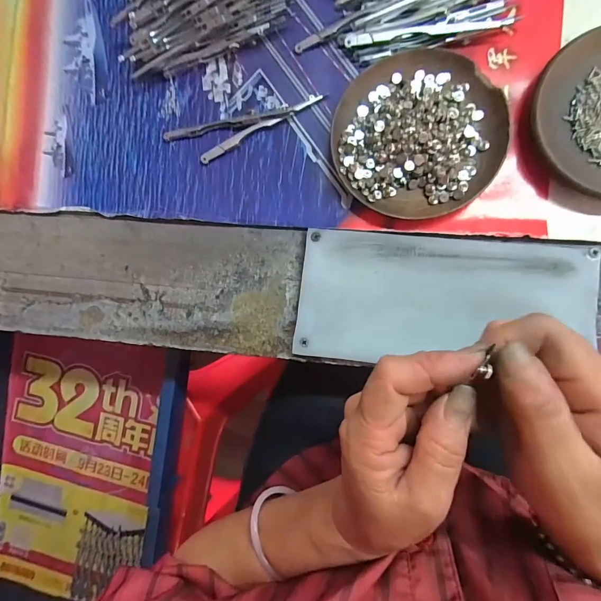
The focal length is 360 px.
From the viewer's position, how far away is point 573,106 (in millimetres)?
241

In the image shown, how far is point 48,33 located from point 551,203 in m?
0.424

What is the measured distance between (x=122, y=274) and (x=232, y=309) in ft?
0.326

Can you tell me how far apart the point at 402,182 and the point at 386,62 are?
0.087 metres

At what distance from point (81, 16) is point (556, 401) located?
17.03 inches

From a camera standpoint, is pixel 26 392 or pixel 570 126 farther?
pixel 26 392

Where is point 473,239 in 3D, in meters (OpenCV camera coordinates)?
(0.122, -0.043, 0.253)

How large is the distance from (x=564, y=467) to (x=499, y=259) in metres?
0.140

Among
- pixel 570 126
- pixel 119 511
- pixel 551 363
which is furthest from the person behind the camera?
pixel 119 511

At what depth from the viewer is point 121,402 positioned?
47.9 centimetres

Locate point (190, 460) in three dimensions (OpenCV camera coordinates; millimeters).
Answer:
(-145, 209, 470)

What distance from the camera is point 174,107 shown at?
29.3cm

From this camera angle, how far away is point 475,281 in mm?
245

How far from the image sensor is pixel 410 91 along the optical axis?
0.817 feet

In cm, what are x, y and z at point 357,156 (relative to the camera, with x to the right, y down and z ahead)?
(4.0, -10.2, 25.5)

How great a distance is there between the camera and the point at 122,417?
47.9 cm

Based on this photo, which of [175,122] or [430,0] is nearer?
[430,0]

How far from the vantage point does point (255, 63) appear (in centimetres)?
28.3

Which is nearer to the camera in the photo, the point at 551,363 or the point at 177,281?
the point at 551,363

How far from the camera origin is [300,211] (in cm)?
27.3

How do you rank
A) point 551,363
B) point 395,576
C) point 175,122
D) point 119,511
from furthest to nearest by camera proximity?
1. point 119,511
2. point 175,122
3. point 395,576
4. point 551,363

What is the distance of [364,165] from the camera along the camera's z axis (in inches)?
10.00

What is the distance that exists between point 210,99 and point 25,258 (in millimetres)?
209
